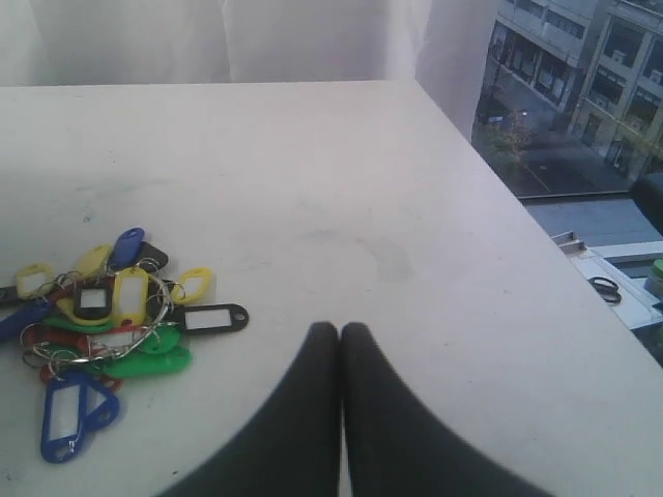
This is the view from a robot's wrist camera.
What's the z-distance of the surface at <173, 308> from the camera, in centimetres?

33.8 cm

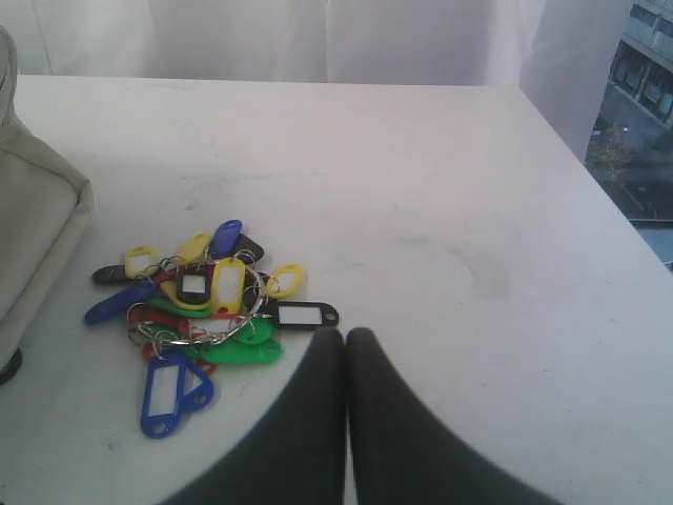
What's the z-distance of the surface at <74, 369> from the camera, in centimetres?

31.2 cm

